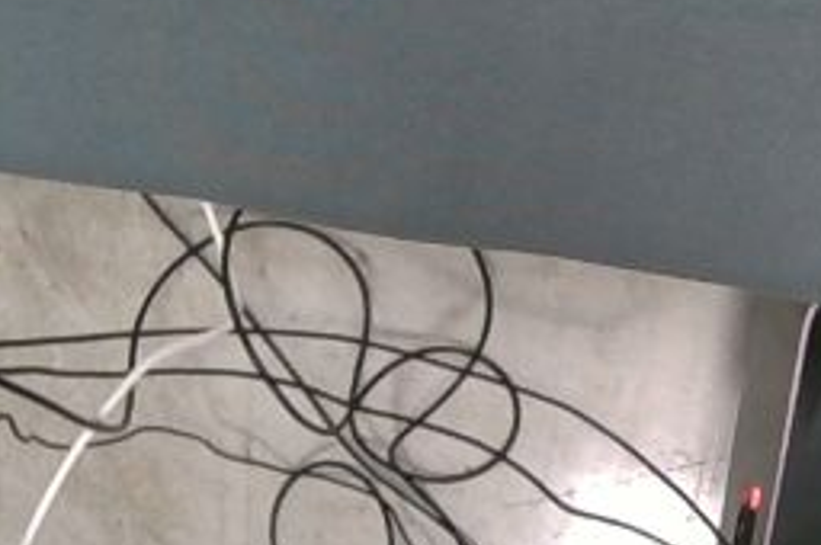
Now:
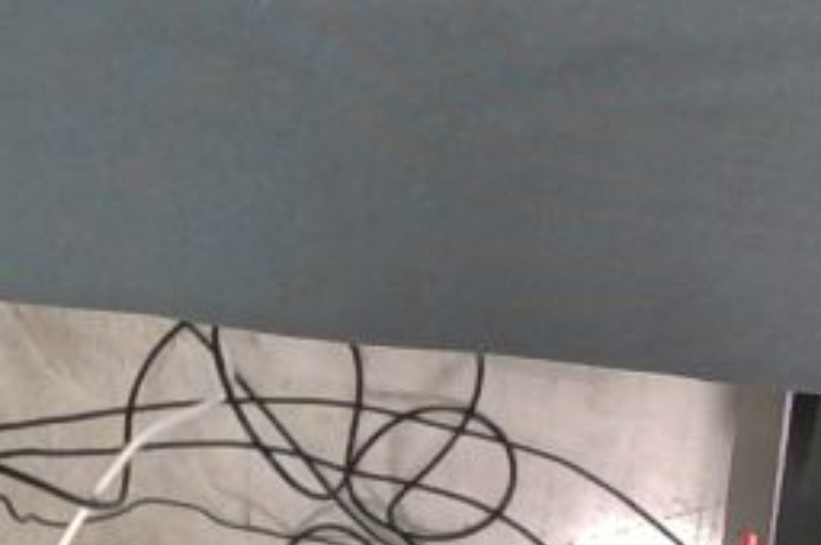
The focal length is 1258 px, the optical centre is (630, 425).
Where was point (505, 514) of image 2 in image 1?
[508, 457]
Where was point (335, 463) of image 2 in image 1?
[339, 398]
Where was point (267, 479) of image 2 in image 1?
[270, 411]
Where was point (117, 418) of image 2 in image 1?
[122, 342]
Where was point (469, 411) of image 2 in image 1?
[476, 354]
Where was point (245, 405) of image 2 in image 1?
[251, 336]
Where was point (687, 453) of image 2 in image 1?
[692, 406]
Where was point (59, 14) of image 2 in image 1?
out of view
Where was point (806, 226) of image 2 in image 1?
out of view
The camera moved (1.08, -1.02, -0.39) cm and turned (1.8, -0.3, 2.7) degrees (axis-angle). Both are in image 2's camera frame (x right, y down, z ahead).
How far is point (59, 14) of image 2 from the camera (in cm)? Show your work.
Match in image 1: out of view, so can't triangulate
Depth ~ 22.3 cm
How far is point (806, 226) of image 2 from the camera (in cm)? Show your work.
Match in image 1: out of view, so can't triangulate
Depth ~ 23.3 cm
